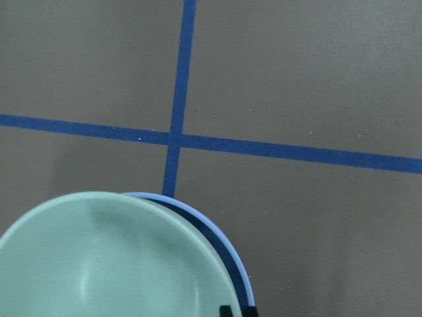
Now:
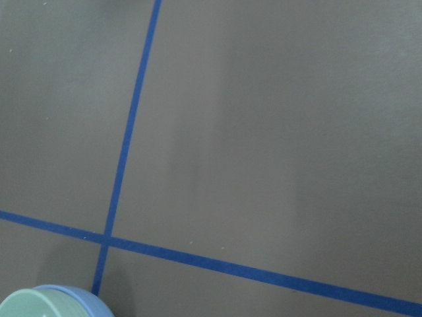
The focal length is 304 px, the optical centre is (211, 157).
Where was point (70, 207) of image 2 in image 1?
[111, 98]
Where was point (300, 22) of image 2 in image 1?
out of view
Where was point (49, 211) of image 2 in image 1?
[76, 106]
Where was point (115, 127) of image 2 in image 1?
out of view
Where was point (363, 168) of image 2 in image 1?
out of view
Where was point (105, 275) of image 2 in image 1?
[180, 185]
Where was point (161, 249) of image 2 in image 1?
[263, 145]
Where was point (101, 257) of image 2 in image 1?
[170, 162]
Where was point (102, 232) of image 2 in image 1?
[167, 130]
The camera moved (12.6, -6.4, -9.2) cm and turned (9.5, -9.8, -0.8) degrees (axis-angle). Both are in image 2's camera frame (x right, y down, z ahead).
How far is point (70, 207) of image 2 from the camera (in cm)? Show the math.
Match in image 1: (111, 98)
Lens distortion: small
With the camera's turn undone = (111, 98) rotated by (-9.5, 9.8, 0.8) degrees = (168, 150)
Parallax in x = 168 - 70 = 98 px
Pixels from centre = 168 - 211 = -43 px
Depth = (focal length × move right - pixels from centre × move ahead) / parallax = (304 × 12.6 - (-43) × (-9.2)) / 98 = (3830.4 - 395.6) / 98 = 3434.8 / 98 = 35.0 cm
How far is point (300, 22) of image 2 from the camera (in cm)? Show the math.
Match in image 1: out of view, so can't triangulate
Estimated depth ≈ 30.5 cm
